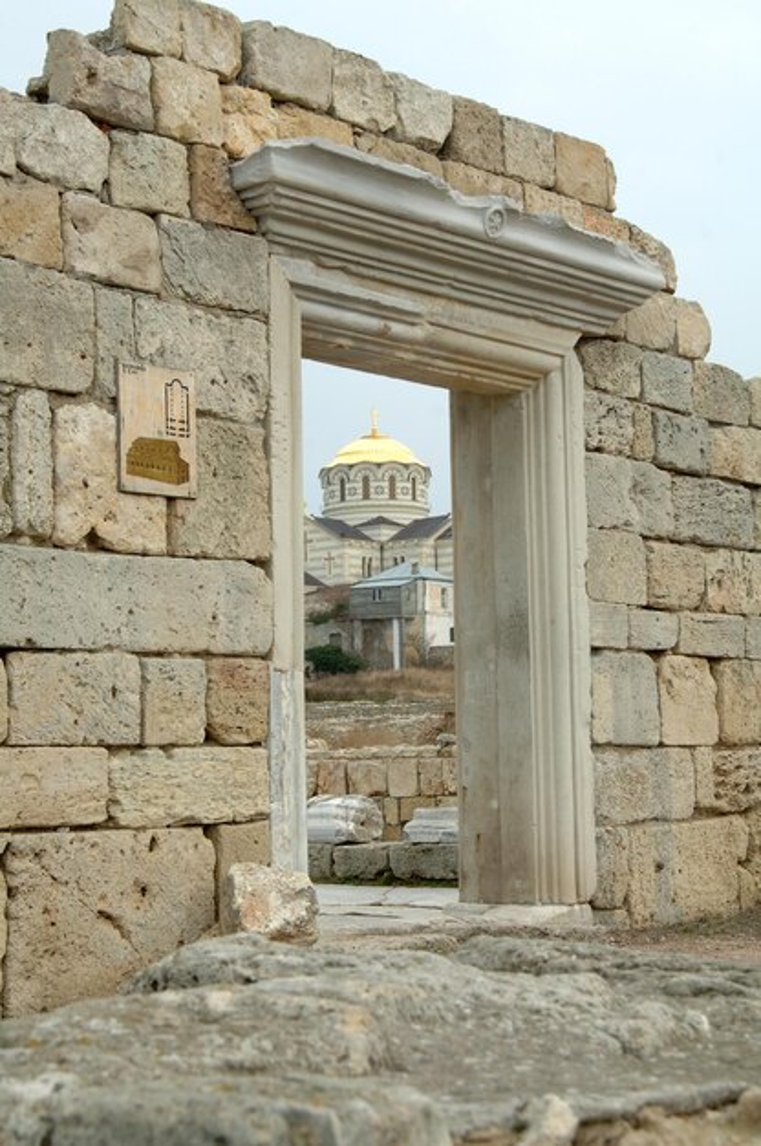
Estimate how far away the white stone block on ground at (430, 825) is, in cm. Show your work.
Edge pixels: (403, 829), (458, 829)
True span ≈ 36.0 cm
Apparent span = 458 − 403 = 55 px
Focal length ≈ 1710 px
Distance = focal length × true span / apparent span = 1710 × 36.0 / 55 = 1119.3 cm
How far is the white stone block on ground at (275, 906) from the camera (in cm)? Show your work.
Edge pixels: (220, 903), (318, 903)
True span ≈ 35.4 cm
Apparent span = 318 − 220 = 98 px
Distance = focal length × true span / apparent span = 1710 × 35.4 / 98 = 617.7 cm
